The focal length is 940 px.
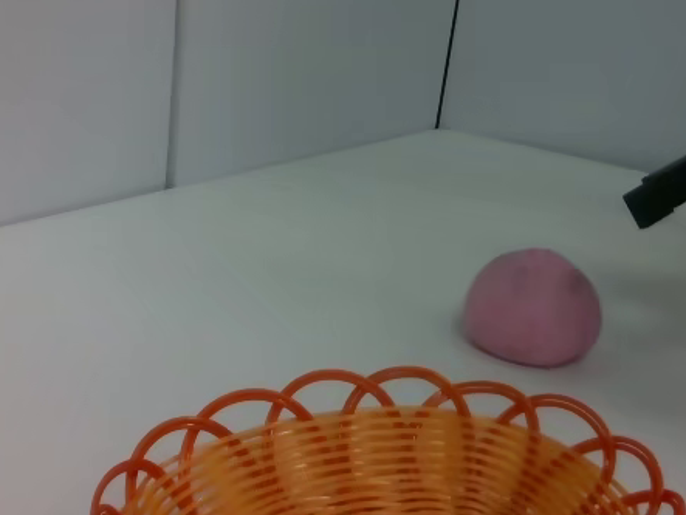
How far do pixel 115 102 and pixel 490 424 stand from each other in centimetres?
35.2

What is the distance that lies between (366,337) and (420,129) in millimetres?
483

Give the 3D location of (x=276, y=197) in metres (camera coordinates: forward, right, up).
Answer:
(0.656, -0.046, 0.042)

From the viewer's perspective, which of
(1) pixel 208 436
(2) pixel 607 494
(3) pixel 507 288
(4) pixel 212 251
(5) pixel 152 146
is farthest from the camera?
(5) pixel 152 146

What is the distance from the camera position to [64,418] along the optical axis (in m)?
0.355

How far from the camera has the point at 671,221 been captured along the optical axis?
71.0 cm

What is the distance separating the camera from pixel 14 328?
41.8 centimetres

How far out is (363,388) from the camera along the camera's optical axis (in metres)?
0.326

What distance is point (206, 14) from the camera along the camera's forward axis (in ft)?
2.036

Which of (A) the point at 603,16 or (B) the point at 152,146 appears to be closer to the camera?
(B) the point at 152,146

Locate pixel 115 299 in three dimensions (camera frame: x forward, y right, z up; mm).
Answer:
(460, -112, -21)

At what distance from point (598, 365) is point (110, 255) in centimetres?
26.0

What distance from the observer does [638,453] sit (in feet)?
0.999

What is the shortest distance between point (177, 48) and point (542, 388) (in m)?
0.331

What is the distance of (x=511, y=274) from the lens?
44.2 centimetres

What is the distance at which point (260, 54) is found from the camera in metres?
0.677

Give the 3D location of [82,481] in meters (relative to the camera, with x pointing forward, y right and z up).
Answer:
(0.319, -0.088, -0.076)

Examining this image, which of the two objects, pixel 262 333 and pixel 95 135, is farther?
pixel 95 135

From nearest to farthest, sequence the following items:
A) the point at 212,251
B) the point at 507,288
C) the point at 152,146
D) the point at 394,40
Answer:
the point at 507,288, the point at 212,251, the point at 152,146, the point at 394,40

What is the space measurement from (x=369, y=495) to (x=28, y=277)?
9.67 inches

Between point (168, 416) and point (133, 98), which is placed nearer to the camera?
point (168, 416)

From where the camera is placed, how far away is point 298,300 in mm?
485

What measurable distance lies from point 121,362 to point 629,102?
1.947 feet
